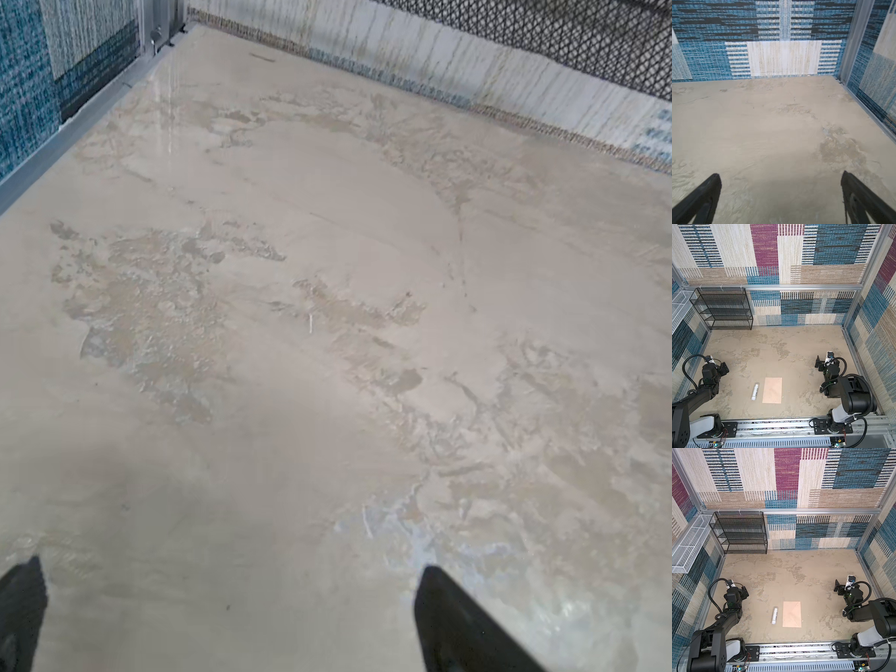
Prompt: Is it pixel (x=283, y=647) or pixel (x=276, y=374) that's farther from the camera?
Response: Pixel (x=276, y=374)

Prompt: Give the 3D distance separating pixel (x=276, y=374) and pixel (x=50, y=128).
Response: 12 in

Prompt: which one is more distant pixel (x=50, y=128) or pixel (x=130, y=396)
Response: Pixel (x=50, y=128)

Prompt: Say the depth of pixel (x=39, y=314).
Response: 8 in

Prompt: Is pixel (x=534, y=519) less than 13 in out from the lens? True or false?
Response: True

